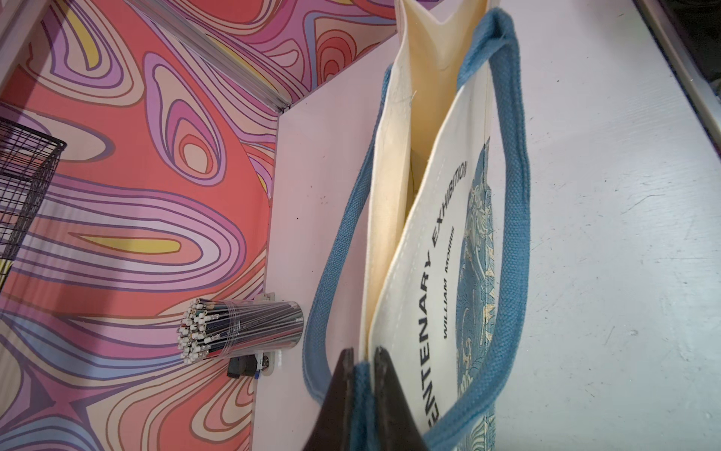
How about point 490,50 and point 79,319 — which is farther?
point 79,319

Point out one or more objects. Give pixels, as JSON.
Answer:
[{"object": "blue handle", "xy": [511, 242]}]

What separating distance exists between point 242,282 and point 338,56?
1.921 ft

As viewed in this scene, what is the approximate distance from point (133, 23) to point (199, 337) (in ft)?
1.985

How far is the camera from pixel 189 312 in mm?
373

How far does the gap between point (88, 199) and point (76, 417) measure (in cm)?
30.5

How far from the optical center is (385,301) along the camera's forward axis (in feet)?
0.313

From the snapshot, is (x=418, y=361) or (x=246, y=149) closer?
(x=418, y=361)

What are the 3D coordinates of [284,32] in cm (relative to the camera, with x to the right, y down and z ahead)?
(-18.7, -42.4, 60.5)

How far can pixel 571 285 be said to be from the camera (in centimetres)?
28.3

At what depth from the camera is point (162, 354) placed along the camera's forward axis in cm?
44.7

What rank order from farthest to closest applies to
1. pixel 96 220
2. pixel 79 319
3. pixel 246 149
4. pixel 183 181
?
pixel 246 149, pixel 183 181, pixel 96 220, pixel 79 319

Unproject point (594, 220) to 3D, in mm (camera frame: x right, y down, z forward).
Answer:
(263, -1, 286)

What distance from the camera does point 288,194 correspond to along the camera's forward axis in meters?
0.628

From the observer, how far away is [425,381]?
121 mm

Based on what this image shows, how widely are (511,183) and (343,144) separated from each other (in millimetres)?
451

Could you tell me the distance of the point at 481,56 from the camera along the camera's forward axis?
12.7 centimetres

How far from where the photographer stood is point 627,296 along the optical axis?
0.257m
